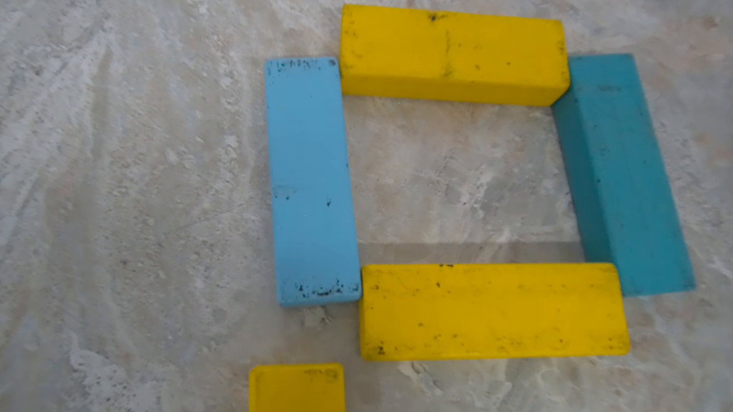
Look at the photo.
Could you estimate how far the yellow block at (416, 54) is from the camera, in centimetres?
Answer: Maybe 14.5 centimetres.
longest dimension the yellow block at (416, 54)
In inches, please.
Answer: close to 3.6 inches
